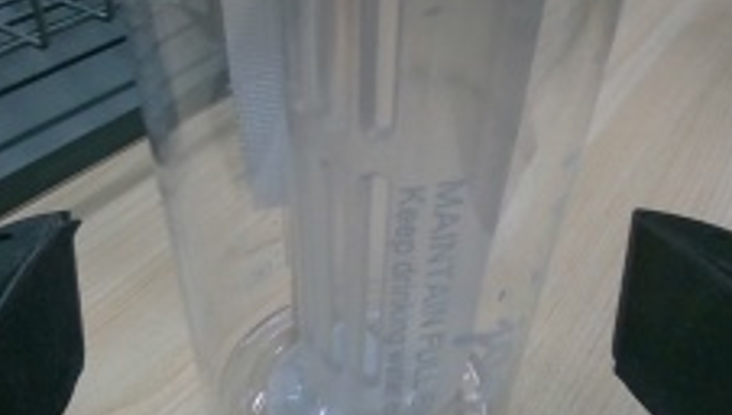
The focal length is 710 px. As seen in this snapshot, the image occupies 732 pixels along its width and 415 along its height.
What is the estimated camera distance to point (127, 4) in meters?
0.09

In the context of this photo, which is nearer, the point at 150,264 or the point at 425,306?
the point at 425,306

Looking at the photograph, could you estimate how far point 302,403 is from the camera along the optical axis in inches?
4.97

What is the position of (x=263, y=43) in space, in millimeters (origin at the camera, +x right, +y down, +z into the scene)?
(-13, -20, 86)

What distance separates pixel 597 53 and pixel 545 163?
0.02m

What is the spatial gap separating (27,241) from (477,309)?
0.07 metres

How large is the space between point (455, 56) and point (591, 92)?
0.03 meters

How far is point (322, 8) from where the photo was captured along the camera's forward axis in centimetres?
8.2

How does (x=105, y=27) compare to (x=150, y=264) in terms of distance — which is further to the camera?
(x=105, y=27)

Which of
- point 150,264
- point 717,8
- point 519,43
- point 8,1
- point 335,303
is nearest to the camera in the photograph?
point 519,43

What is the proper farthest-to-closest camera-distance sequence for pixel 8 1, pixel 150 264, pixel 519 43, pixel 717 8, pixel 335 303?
pixel 717 8
pixel 8 1
pixel 150 264
pixel 335 303
pixel 519 43

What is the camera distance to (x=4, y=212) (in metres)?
0.23

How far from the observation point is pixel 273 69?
8.7cm

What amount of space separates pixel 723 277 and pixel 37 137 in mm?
220

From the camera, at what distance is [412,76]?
87 mm

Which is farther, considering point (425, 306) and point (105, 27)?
point (105, 27)

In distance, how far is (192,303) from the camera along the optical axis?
0.412ft

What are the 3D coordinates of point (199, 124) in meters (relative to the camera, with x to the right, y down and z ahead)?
(-0.024, -0.012, 0.097)

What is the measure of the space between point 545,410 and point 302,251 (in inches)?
3.82

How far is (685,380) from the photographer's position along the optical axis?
0.289 feet

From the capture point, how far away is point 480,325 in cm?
11.7

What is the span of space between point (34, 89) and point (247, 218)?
0.18 meters

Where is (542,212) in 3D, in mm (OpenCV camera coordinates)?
(26, 1, 110)
